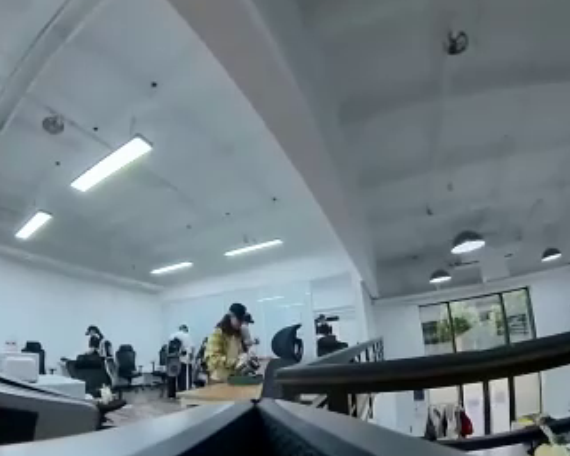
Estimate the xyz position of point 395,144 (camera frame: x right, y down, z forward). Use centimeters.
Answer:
(161.4, -125.3, 386.7)

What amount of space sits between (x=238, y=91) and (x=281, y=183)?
2007 mm

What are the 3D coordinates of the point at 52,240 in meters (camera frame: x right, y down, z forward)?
(-5.008, 0.082, 4.645)

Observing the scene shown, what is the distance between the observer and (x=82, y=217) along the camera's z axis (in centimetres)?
466.7

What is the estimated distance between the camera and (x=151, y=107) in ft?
9.457

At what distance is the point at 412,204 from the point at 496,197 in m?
1.913

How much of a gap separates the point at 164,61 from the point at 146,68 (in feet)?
0.673

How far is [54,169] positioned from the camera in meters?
3.332

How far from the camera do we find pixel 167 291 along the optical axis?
6.338 meters

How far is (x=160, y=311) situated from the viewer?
20.770 feet

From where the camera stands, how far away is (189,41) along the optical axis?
2286 mm

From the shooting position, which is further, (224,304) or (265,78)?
(224,304)

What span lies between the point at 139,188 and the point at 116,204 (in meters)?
0.764

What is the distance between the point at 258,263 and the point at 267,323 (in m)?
1.429

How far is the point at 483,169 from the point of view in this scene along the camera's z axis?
430.2cm

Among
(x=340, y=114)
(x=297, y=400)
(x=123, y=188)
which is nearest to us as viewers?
(x=297, y=400)

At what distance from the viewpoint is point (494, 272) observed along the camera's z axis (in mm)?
5707

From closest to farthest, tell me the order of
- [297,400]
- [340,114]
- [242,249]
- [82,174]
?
[297,400]
[82,174]
[340,114]
[242,249]

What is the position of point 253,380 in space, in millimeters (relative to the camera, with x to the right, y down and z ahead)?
(-261, 1297, 2037)

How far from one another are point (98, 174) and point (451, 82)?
4.112m

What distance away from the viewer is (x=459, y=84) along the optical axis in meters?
2.892

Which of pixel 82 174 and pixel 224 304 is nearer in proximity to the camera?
pixel 82 174

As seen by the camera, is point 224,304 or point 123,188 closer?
point 123,188
